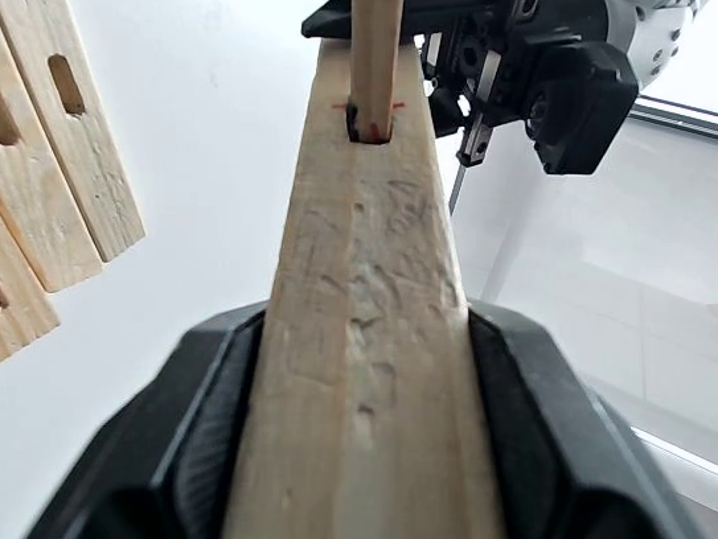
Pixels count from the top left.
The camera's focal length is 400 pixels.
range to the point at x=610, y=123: 181 millimetres
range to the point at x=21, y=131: 214 millimetres
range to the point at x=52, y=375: 305 millimetres
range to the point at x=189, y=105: 325 millimetres
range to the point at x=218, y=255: 422 millimetres
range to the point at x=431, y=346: 76 millimetres
